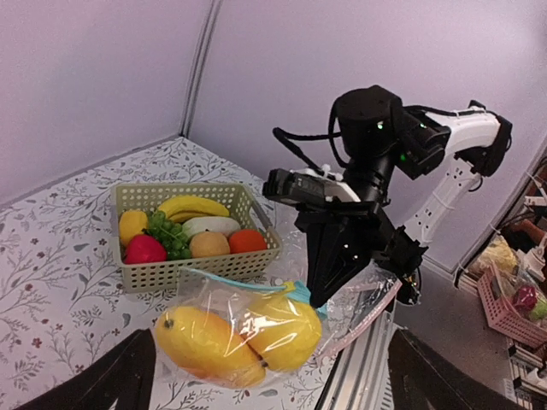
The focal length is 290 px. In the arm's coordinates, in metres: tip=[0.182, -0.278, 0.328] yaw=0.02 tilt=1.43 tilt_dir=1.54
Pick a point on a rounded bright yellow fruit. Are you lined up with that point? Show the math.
Rounded bright yellow fruit: at (279, 328)
Where the gripper would land if it went straight down: below the picture
Error right in the picture ≈ 0.044 m
Error up in the picture ≈ 0.075 m
Picture right, in the arm's axes = (cos(yaw), sin(yaw)) = (cos(0.02), sin(0.02)) = (1.000, 0.020)
Picture up, in the arm's axes = (-sin(yaw), cos(yaw)) = (-0.020, 1.000)
Move = error right × picture right + error up × picture up = 0.044 × (1.000, 0.020) + 0.075 × (-0.020, 1.000) = (0.042, 0.076) m
Goal = tip + move = (0.182, -0.278) + (0.042, 0.076) = (0.224, -0.202) m
Length of the move = √(0.042² + 0.076²) = 0.087 m
Lined up (within 0.02 m)? 0.087 ≥ 0.02, so no
